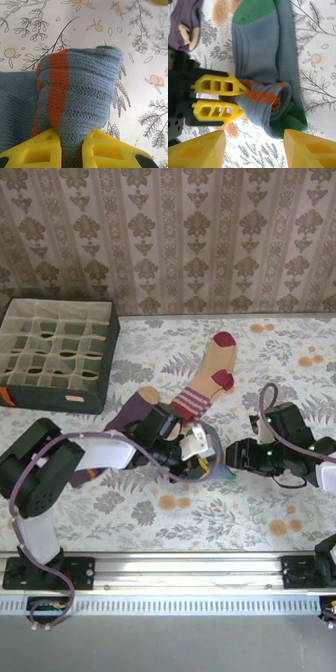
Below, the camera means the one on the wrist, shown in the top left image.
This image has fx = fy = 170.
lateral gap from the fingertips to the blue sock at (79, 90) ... right 0.4 centimetres
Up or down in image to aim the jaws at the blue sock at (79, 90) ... up
